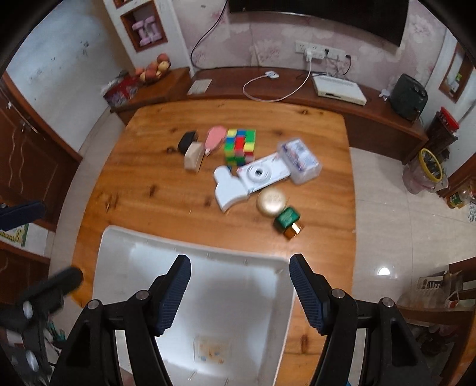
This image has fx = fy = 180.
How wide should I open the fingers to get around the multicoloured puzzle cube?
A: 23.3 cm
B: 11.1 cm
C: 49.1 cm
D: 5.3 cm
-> D: 5.3 cm
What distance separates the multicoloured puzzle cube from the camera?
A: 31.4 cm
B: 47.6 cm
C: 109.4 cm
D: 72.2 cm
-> A: 31.4 cm
